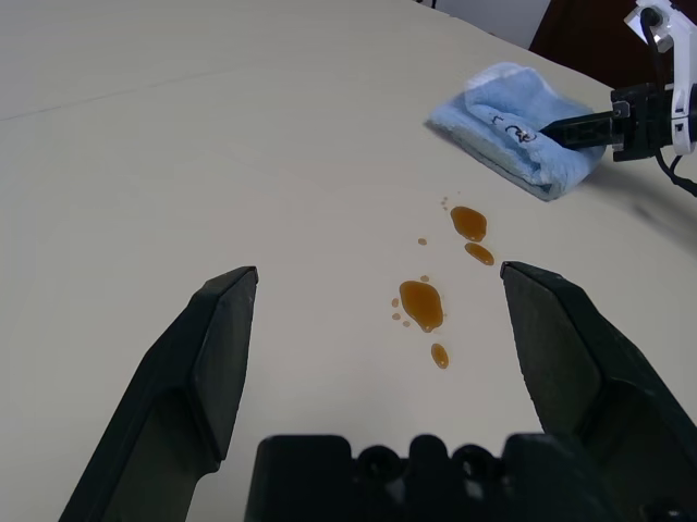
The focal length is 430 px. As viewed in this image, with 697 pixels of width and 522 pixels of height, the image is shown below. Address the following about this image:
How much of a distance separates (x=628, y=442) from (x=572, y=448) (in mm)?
22

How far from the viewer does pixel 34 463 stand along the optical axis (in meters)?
0.18

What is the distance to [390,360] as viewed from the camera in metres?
0.26

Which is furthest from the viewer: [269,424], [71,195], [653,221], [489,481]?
[653,221]

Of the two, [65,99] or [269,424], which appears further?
[65,99]

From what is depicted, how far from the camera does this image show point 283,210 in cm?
32.9

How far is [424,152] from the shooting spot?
428 millimetres

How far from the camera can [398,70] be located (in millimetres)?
557

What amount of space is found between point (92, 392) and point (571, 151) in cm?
43.5

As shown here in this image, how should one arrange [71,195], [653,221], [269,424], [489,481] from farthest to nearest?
[653,221] → [71,195] → [269,424] → [489,481]

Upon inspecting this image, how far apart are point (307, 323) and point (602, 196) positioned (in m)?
0.35

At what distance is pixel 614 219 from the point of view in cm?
41.5

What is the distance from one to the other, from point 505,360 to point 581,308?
0.19 meters

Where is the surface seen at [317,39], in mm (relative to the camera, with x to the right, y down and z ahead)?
(-42, -299, 574)

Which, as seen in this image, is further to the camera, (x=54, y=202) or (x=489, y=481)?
(x=54, y=202)

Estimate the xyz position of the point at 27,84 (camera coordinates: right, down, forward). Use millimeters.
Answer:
(-280, -156, 373)

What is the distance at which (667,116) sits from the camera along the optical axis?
369 mm

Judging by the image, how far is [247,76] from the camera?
0.47 m

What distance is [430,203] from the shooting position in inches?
14.67

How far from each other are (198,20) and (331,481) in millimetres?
624

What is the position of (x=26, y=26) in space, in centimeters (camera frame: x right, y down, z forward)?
(-33.2, -24.4, 44.3)

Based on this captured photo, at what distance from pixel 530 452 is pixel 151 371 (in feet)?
0.22

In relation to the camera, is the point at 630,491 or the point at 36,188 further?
the point at 36,188
